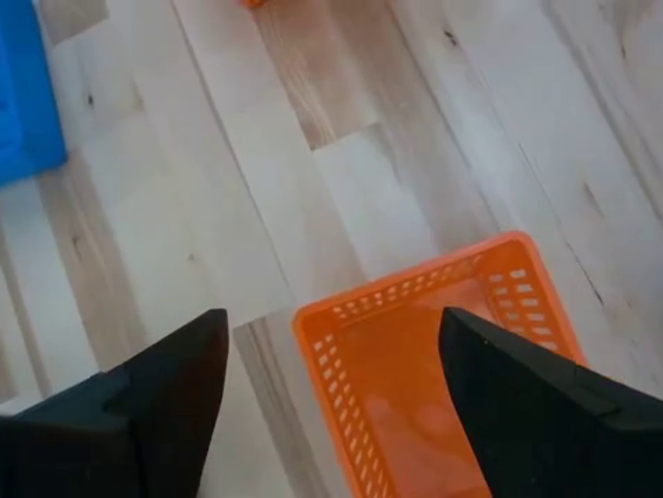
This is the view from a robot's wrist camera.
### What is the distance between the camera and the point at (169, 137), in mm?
276 millimetres

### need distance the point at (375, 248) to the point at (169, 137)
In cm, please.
14.6 centimetres

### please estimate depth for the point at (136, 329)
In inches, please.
10.4 inches

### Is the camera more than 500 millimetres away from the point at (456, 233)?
no

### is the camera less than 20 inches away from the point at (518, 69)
yes

